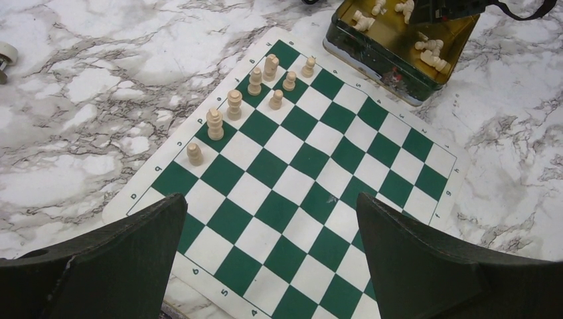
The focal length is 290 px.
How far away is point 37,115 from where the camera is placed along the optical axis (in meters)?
0.32

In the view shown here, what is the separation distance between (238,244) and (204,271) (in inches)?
1.68

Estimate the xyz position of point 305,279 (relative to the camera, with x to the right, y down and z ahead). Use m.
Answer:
(0.023, 0.124, 0.306)

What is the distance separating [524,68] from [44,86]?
69.7 cm

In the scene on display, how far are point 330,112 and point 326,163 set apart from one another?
0.238 ft

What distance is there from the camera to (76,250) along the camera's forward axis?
76mm

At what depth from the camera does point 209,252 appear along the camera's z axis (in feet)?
0.98

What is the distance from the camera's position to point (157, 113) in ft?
1.11

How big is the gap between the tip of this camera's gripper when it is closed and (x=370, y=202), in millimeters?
50

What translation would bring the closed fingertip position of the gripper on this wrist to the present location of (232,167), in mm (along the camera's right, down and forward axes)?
(-52, -14, 183)

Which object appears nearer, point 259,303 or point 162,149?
point 259,303

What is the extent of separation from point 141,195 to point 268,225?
0.14m

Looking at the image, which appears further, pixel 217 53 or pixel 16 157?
pixel 217 53

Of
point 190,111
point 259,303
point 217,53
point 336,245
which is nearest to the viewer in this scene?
point 259,303

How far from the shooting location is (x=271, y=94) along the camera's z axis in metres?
0.37

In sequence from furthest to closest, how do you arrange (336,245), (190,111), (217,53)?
1. (217,53)
2. (190,111)
3. (336,245)

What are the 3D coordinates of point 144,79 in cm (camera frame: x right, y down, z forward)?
(-17.2, -10.2, 35.1)

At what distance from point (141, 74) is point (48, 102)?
0.341ft

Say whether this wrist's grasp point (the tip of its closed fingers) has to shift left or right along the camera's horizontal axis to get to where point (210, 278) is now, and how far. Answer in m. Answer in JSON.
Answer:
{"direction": "left", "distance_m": 0.068}

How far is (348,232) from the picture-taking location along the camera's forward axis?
13.04 inches

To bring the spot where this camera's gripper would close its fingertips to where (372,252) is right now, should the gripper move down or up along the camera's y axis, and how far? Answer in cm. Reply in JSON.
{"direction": "down", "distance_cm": 2.0}

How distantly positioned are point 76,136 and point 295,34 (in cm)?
30.7

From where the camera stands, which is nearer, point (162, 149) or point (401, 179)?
point (162, 149)

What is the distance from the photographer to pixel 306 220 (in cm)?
32.7

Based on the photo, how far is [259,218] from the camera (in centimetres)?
31.8

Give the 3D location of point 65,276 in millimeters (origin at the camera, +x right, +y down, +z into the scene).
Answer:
(-51, 26, 66)

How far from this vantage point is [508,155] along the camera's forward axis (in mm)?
409
